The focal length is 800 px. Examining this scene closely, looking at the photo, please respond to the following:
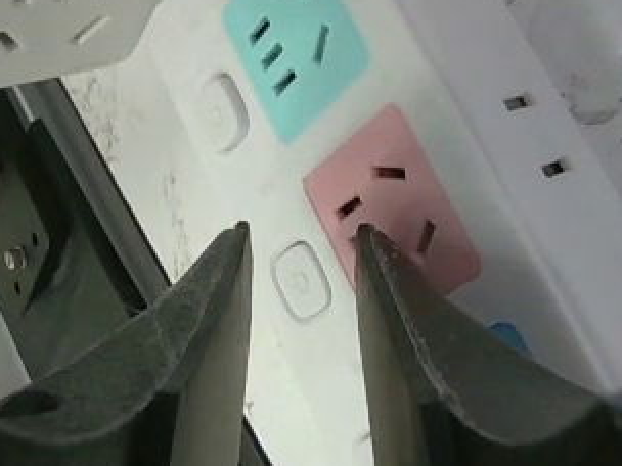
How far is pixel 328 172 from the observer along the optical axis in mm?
157

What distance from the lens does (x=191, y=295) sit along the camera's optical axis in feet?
0.363

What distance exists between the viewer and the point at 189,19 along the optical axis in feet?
0.588

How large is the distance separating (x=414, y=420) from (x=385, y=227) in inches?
2.95

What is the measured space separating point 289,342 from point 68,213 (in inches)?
6.99

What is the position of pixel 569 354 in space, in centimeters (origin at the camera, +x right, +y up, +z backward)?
(4.0, -1.9, -12.7)

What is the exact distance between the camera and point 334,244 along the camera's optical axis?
162 millimetres

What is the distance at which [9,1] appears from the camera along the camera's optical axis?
0.110 meters

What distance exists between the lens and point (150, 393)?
0.258ft

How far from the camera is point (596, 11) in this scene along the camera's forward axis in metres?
0.138

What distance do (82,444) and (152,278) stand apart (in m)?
0.259

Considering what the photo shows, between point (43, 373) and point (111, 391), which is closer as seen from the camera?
point (111, 391)

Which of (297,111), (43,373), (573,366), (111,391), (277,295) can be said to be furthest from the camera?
(43,373)

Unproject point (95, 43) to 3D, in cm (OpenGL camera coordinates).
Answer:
(-3.7, 3.2, -13.4)

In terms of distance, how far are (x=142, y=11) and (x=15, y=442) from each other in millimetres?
103

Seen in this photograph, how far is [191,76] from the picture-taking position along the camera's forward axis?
0.605 feet

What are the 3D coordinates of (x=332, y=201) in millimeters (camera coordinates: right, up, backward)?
(4, 6, -158)

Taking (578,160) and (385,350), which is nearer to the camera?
(385,350)

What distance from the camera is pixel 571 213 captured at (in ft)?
0.439

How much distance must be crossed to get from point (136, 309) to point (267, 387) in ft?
0.268

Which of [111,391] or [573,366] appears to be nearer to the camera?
[111,391]

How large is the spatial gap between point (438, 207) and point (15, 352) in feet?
1.085

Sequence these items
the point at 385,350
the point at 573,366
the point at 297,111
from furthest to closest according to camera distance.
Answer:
the point at 297,111, the point at 573,366, the point at 385,350
